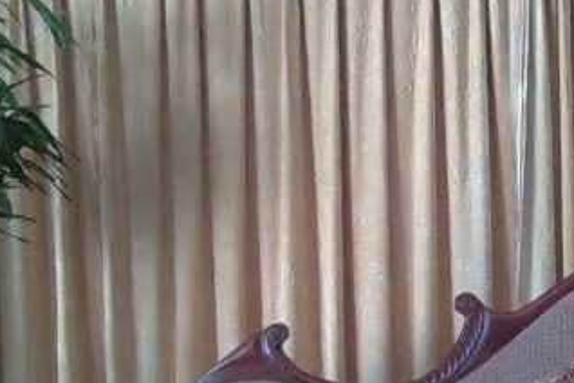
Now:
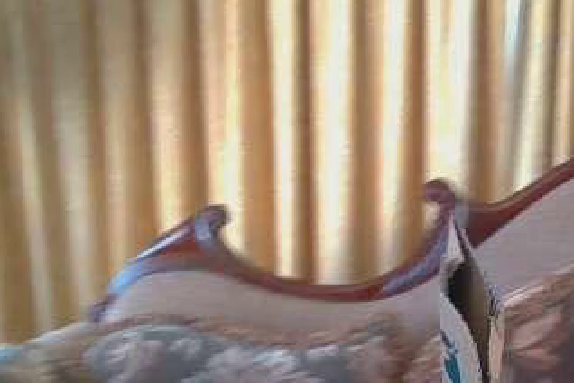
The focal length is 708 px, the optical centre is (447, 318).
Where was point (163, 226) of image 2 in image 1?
[224, 346]
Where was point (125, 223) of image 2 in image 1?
[188, 347]
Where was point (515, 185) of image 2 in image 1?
[529, 296]
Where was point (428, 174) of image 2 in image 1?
[455, 291]
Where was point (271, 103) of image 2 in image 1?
[317, 239]
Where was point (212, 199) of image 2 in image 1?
[266, 322]
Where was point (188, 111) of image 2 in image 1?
[246, 248]
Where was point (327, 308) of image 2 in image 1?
out of view
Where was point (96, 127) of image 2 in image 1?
[166, 266]
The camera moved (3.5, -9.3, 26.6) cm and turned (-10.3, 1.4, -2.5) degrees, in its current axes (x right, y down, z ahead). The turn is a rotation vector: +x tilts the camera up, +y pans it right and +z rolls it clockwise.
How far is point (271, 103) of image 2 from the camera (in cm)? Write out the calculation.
Same point in image 1: (317, 239)
Lens distortion: small
With the camera's turn undone = (317, 239) rotated by (10.3, -1.4, 2.5) degrees = (300, 99)
Shift in x = 300 - 271 = 29 px
Pixels from centre = 300 - 447 = -147 px
Depth = (focal length × move right - pixels from centre × move ahead) / shift = (708 × 3.5 - (-147) × 26.6) / 29 = (2478 - (-3910.2)) / 29 = 6388.2 / 29 = 220.3 cm
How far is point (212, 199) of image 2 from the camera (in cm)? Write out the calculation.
Same point in image 1: (266, 322)
Lens distortion: small
With the camera's turn undone = (266, 322) rotated by (10.3, -1.4, 2.5) degrees = (247, 185)
Shift in x = 247 - 212 = 35 px
Pixels from centre = 247 - 447 = -200 px
Depth = (focal length × move right - pixels from centre × move ahead) / shift = (708 × 3.5 - (-200) × 26.6) / 35 = (2478 - (-5320)) / 35 = 7798 / 35 = 222.8 cm
